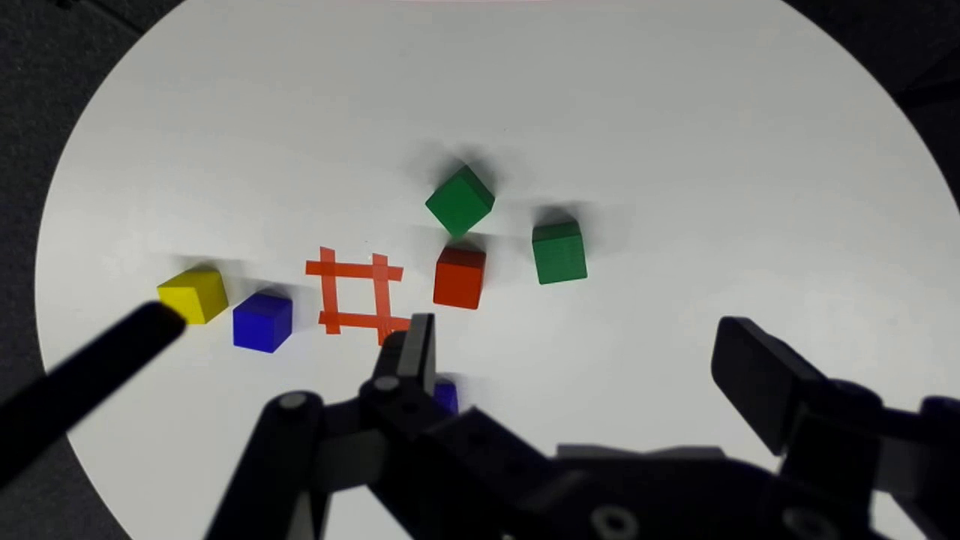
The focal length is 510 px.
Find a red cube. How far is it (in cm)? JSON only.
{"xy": [458, 277], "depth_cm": 54.0}
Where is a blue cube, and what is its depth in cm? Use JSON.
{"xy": [262, 322], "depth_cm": 59.3}
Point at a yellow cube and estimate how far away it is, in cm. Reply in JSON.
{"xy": [192, 294], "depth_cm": 59.3}
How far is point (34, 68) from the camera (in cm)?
135.0
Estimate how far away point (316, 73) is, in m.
0.535
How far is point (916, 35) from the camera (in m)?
1.064
